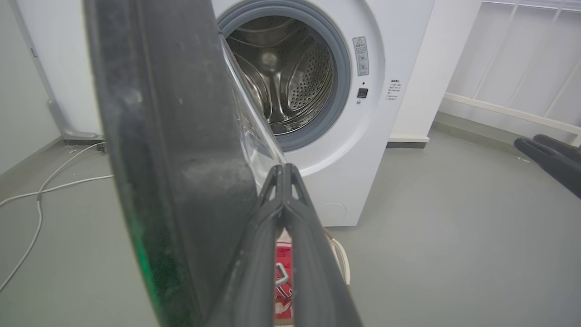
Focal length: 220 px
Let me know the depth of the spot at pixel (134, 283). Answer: Approx. 0.583 m.
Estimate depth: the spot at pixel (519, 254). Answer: Approx. 0.739 m.
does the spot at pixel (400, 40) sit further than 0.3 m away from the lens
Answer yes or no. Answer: Yes.
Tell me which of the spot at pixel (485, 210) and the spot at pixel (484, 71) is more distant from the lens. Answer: The spot at pixel (484, 71).
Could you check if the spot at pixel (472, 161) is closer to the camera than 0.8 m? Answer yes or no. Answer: No.
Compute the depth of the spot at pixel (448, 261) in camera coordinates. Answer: Approx. 0.711 m.
